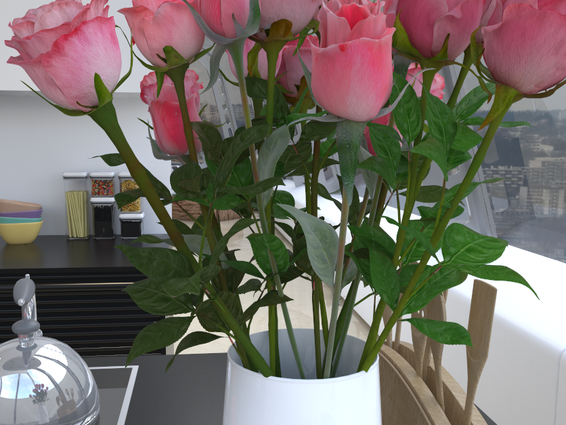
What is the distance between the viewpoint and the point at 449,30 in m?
0.39

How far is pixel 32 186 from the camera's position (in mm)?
2885

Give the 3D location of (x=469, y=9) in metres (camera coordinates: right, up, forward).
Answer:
(0.12, 0.13, 0.39)

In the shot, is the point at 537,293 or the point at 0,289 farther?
the point at 537,293

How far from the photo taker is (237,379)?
44cm

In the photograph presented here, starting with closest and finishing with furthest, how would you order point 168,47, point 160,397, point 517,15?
point 517,15 → point 168,47 → point 160,397

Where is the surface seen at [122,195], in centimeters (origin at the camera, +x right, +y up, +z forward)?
(-12, 1, 44)

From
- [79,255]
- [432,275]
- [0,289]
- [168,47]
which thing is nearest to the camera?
[168,47]

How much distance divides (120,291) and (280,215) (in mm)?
1788

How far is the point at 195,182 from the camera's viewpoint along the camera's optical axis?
38 cm

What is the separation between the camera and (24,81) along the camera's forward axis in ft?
8.23

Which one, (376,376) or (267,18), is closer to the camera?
(267,18)

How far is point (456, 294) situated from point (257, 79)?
2.55 meters

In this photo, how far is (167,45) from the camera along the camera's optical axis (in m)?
0.39

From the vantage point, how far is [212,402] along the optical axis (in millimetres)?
1044

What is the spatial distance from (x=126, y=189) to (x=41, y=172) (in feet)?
1.50

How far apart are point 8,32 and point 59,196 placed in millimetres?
798

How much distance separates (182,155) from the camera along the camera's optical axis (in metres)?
0.49

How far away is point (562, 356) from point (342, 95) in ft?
6.51

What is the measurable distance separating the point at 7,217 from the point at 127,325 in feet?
2.69

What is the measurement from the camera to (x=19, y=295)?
89 centimetres

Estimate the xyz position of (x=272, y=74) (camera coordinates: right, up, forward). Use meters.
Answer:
(-0.01, 0.10, 0.42)

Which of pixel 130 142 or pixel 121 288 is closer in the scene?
pixel 121 288
